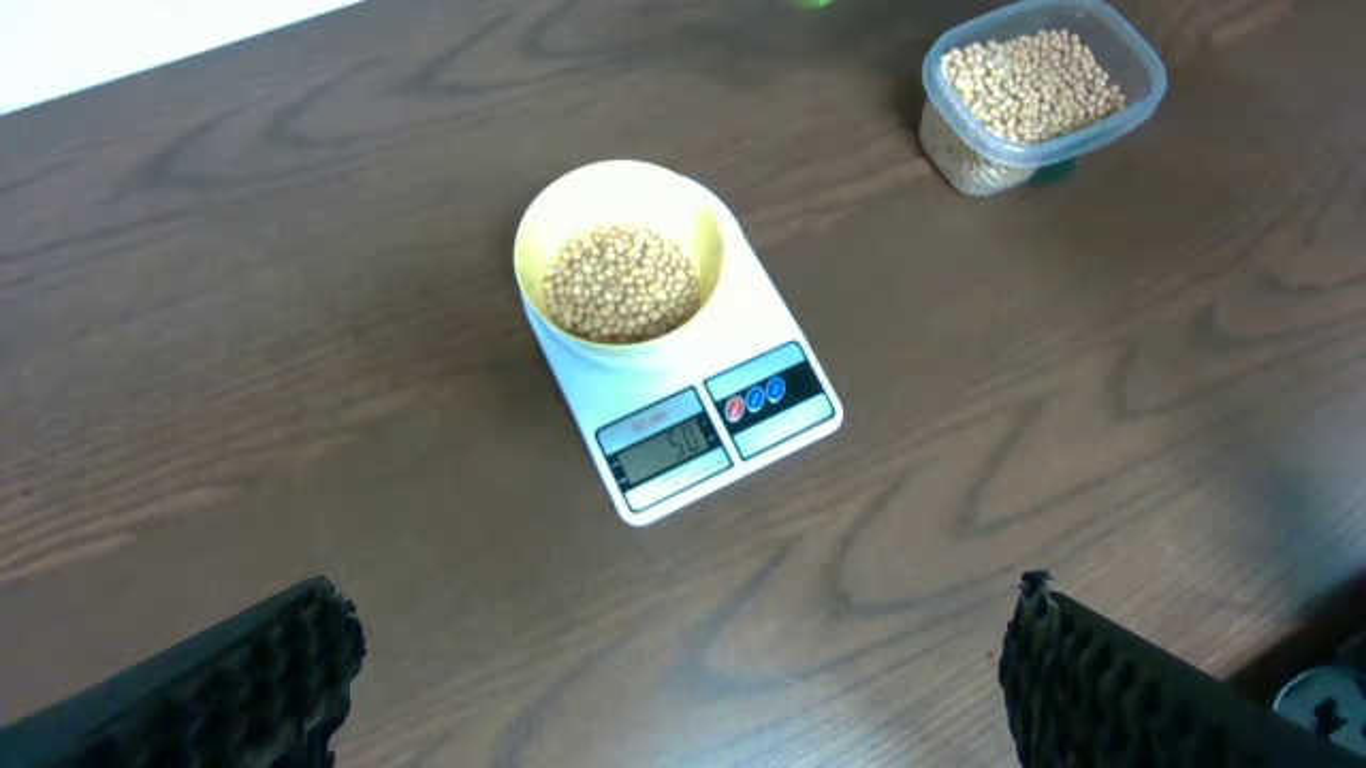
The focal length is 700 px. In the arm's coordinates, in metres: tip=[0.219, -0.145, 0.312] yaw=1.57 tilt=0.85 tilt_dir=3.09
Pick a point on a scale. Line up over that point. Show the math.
Scale: at (588, 417)
Spot straight below the gripper: (655, 664)
Gap right in the picture ≈ -0.043 m
Gap up in the picture ≈ 0.136 m
Picture right, in the arm's axes = (cos(yaw), sin(yaw)) = (cos(1.57), sin(1.57)) = (0.001, 1.000)
Picture up, in the arm's axes = (-sin(yaw), cos(yaw)) = (-1.000, 0.001)
Move = gap right × picture right + gap up × picture up = -0.043 × (0.001, 1.000) + 0.136 × (-1.000, 0.001) = (-0.136, -0.043) m
Target = tip + move = (0.219, -0.145) + (-0.136, -0.043) = (0.083, -0.188) m
Length of the move = √((-0.136)² + (-0.043)²) = 0.143 m
Lined up before moving (within 0.02 m)? 0.143 ≥ 0.02, so no
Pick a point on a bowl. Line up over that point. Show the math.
Bowl: at (622, 176)
Spot straight below the gripper: (655, 664)
Gap right in the picture ≈ -0.026 m
Gap up in the picture ≈ 0.265 m
Picture right, in the arm's axes = (cos(yaw), sin(yaw)) = (cos(1.57), sin(1.57)) = (0.001, 1.000)
Picture up, in the arm's axes = (-sin(yaw), cos(yaw)) = (-1.000, 0.001)
Move = gap right × picture right + gap up × picture up = -0.026 × (0.001, 1.000) + 0.265 × (-1.000, 0.001) = (-0.265, -0.026) m
Target = tip + move = (0.219, -0.145) + (-0.265, -0.026) = (-0.046, -0.171) m
Length of the move = √((-0.265)² + (-0.026)²) = 0.266 m
Lined up before moving (within 0.02 m)? 0.266 ≥ 0.02, so no
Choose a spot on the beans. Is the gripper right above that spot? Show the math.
Beans: at (620, 282)
Spot straight below the gripper: (655, 664)
Gap right in the picture ≈ -0.026 m
Gap up in the picture ≈ 0.212 m
Picture right, in the arm's axes = (cos(yaw), sin(yaw)) = (cos(1.57), sin(1.57)) = (0.001, 1.000)
Picture up, in the arm's axes = (-sin(yaw), cos(yaw)) = (-1.000, 0.001)
Move = gap right × picture right + gap up × picture up = -0.026 × (0.001, 1.000) + 0.212 × (-1.000, 0.001) = (-0.212, -0.026) m
Target = tip + move = (0.219, -0.145) + (-0.212, -0.026) = (0.007, -0.171) m
Length of the move = √((-0.212)² + (-0.026)²) = 0.214 m
Lined up (within 0.02 m)? 0.214 ≥ 0.02, so no
